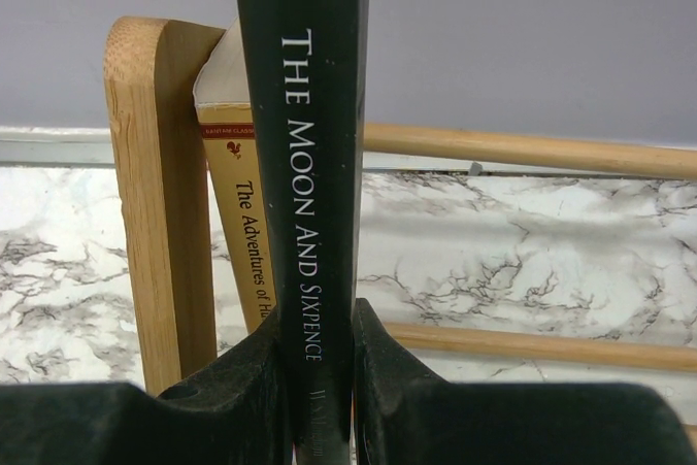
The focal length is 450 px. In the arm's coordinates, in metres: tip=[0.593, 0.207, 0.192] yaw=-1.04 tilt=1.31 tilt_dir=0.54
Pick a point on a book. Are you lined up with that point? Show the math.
Book: pixel (303, 35)
Where the gripper would land if lowered straight down: (324, 305)
Gap right in the image ≈ 0.003 m
Gap up in the image ≈ 0.004 m
Image right, in the arm's axes = (cos(yaw), sin(yaw)) = (cos(-1.04), sin(-1.04)) = (0.506, -0.862)
Image up, in the arm's axes = (-sin(yaw), cos(yaw)) = (0.862, 0.506)
Move = gap right * image right + gap up * image up = 0.003 * (0.506, -0.862) + 0.004 * (0.862, 0.506) = (0.005, -0.001) m
Target = tip + move = (0.593, 0.207) + (0.005, -0.001) = (0.598, 0.206) m
Length of the move = sqrt(0.005^2 + (-0.001)^2) = 0.005 m
Lined up (within 0.02 m)? 0.005 < 0.02, so yes
